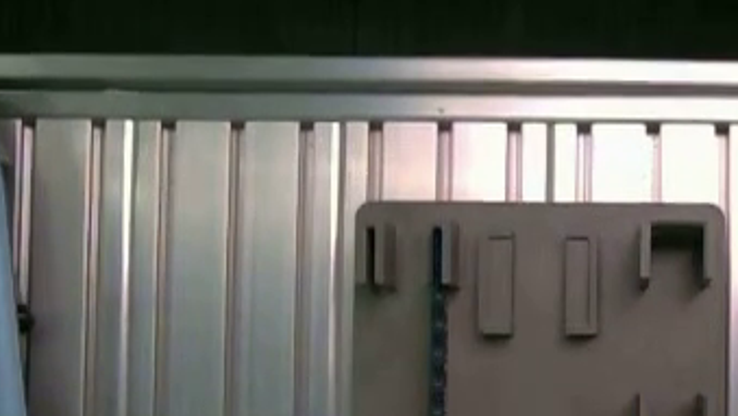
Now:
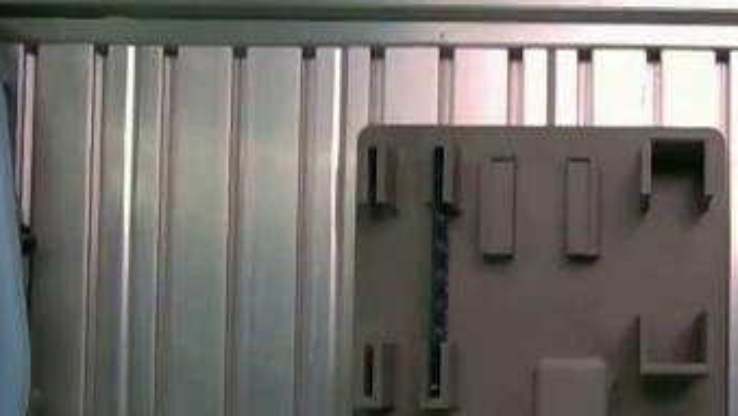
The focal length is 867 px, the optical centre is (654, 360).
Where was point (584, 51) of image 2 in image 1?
[583, 124]
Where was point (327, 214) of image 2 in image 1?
[325, 289]
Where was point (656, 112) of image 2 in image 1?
[655, 186]
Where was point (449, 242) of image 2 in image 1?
[448, 320]
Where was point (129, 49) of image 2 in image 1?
[127, 123]
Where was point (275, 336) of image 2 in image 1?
[273, 412]
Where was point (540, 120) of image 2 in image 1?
[539, 197]
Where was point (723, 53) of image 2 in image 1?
[723, 126]
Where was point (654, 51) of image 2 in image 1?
[653, 124]
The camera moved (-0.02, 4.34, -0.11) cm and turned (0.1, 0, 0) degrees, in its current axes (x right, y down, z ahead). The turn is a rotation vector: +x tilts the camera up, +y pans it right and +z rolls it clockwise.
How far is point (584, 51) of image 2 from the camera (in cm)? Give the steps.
In image 1: (583, 124)
Lens distortion: small
With the camera's turn undone = (583, 124) rotated by (-0.1, 0, 0) degrees = (583, 126)
Shift in y = 126 - 51 = 75 px
Pixels from centre = 126 - 360 = -234 px
Depth = (focal length × move down - pixels from centre × move ahead) / shift = (867 × 4.34 - (-234) × (-0.11)) / 75 = (3762.78 - 25.74) / 75 = 3737.04 / 75 = 49.8 cm
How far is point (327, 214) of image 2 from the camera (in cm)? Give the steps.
In image 1: (325, 289)
Lens distortion: small
With the camera's turn undone = (325, 289) rotated by (-0.1, 0, 0) degrees = (325, 291)
Shift in y = 291 - 214 = 77 px
Pixels from centre = 291 - 360 = -69 px
Depth = (focal length × move down - pixels from centre × move ahead) / shift = (867 × 4.34 - (-69) × (-0.11)) / 77 = (3762.78 - 7.59) / 77 = 3755.19 / 77 = 48.8 cm
